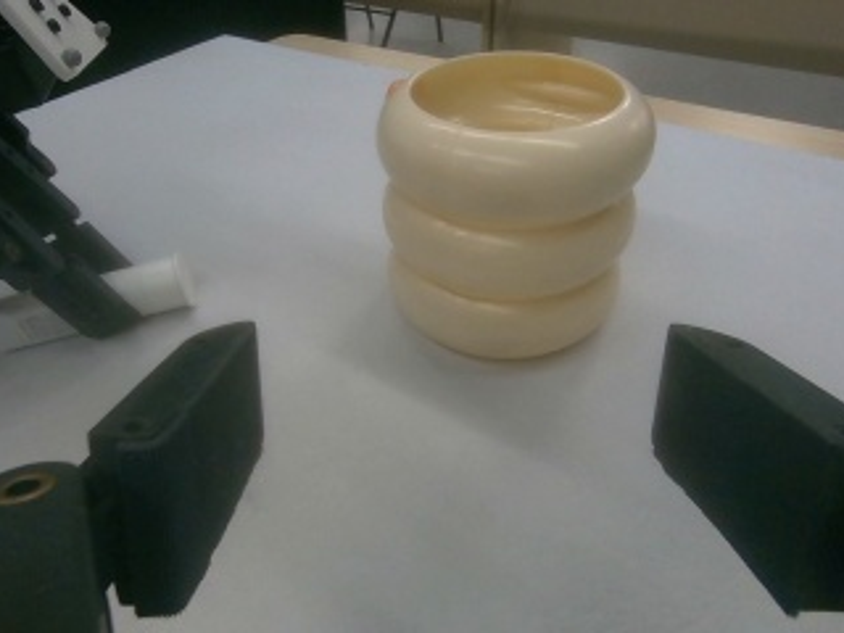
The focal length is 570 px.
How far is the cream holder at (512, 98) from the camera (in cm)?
24.1
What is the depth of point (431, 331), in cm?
24.3
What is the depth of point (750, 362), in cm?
8.3
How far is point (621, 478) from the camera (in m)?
0.20
